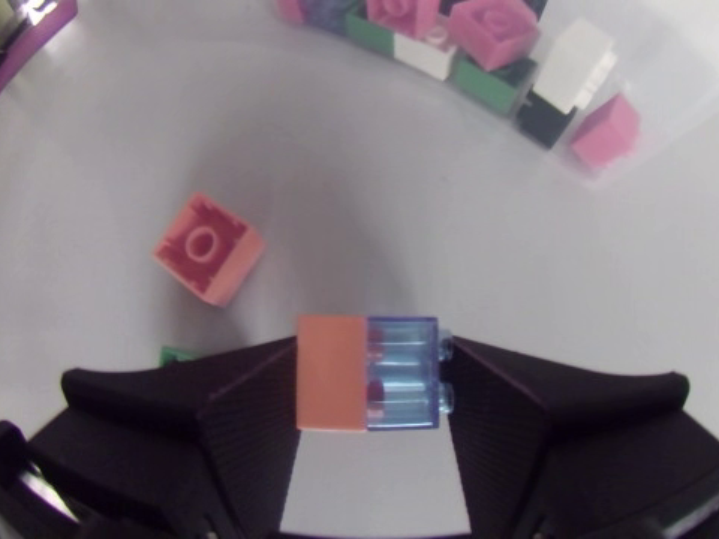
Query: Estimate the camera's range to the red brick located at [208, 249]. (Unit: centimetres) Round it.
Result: 12 cm
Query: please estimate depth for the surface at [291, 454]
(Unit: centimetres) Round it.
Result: 10 cm
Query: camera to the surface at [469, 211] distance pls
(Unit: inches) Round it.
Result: 5 in
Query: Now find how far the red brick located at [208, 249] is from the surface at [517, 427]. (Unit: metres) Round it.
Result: 0.11 m
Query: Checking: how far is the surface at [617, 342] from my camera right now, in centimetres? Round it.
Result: 12 cm
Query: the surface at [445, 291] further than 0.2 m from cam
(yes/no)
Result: no
